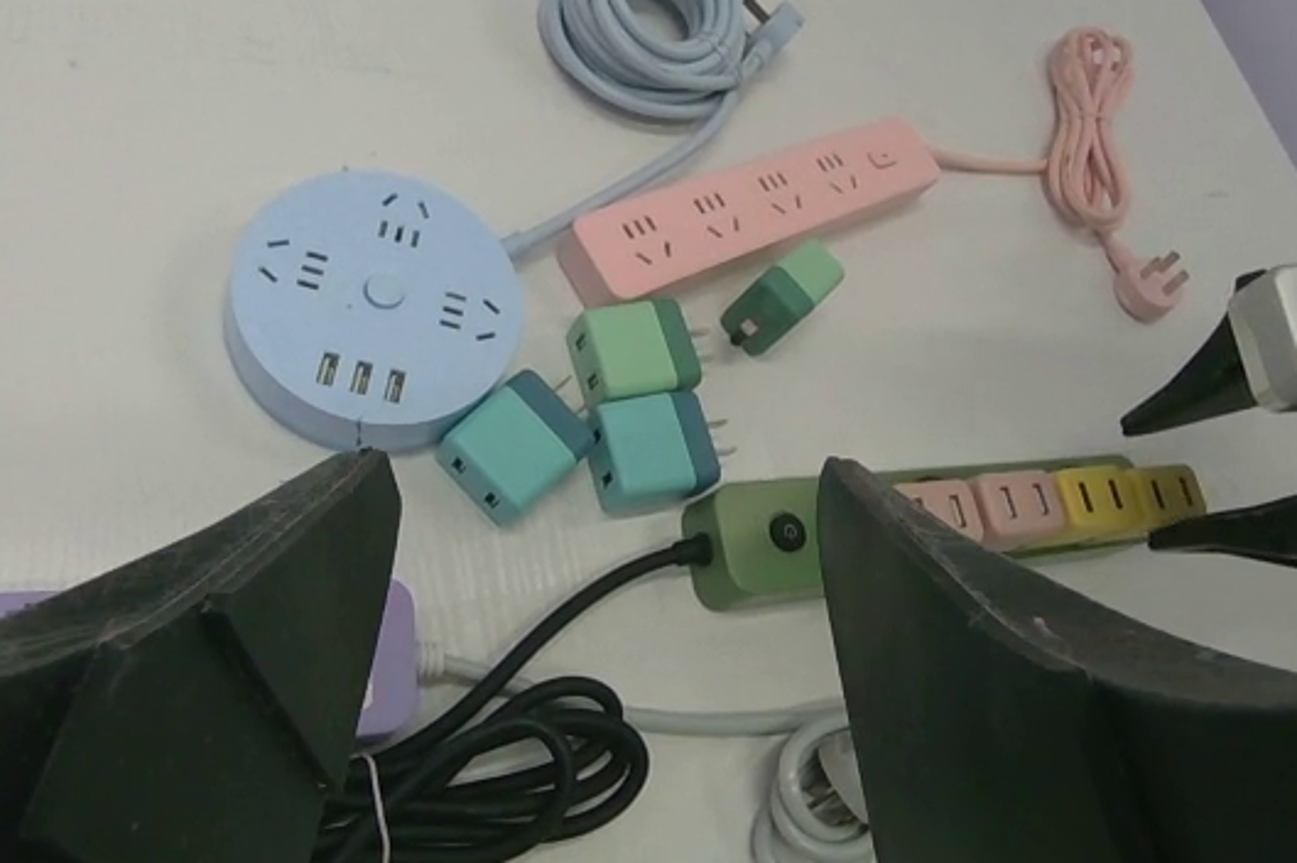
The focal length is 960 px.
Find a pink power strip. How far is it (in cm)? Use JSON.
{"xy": [626, 251], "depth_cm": 41.3}
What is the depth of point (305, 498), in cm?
11.7
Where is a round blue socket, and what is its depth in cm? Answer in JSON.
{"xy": [373, 307], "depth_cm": 35.3}
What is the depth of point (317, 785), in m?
0.113
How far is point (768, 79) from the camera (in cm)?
54.0
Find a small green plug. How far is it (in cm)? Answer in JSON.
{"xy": [783, 295], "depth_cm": 42.0}
